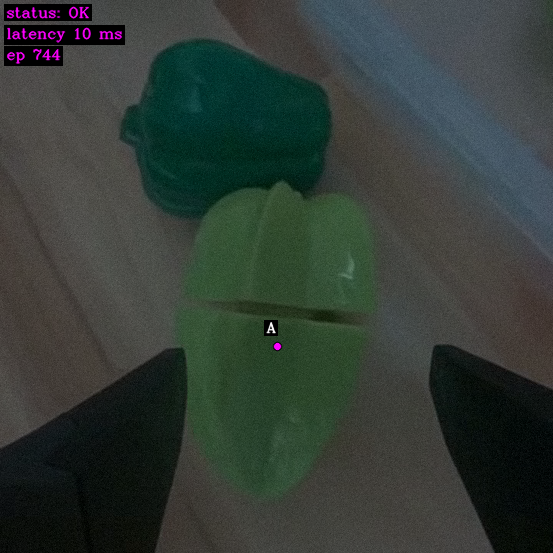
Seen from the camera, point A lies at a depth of 4 inches.
